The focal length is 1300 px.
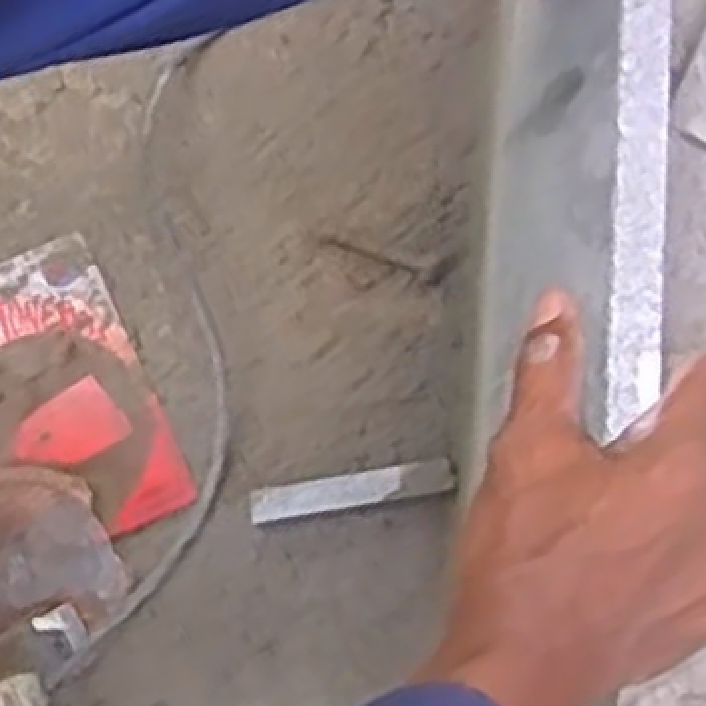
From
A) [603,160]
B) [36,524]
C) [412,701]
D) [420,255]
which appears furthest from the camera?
[420,255]

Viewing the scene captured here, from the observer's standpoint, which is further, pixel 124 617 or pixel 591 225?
pixel 124 617

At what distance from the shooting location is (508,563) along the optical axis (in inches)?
16.86

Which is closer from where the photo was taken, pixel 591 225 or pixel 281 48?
pixel 591 225

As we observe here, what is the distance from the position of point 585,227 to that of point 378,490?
1.112 feet

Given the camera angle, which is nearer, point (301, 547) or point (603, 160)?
point (603, 160)

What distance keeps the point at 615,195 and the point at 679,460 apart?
92 mm

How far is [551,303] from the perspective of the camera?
1.560ft

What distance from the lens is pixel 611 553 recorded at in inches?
16.79

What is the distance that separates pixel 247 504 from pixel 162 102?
0.266 meters

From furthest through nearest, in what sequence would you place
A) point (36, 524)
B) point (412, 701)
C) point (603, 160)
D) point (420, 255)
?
point (420, 255)
point (36, 524)
point (603, 160)
point (412, 701)

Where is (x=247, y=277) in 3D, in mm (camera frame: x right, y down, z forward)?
(-67, -48, 823)

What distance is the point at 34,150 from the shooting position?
82.5 centimetres

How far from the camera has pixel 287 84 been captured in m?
0.860

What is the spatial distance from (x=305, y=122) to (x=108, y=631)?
347 millimetres

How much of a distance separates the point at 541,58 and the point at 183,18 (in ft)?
0.858

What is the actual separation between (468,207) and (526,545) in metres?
0.439

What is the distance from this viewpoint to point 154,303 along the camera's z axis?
81.2 centimetres

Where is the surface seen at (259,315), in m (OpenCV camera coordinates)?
(-0.059, -0.024, 0.823)

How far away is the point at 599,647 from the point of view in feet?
1.411

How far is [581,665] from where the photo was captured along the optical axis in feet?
1.403

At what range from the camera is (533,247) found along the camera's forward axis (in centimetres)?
51.7

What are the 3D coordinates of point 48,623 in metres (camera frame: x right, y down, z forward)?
(-0.177, 0.157, 0.754)
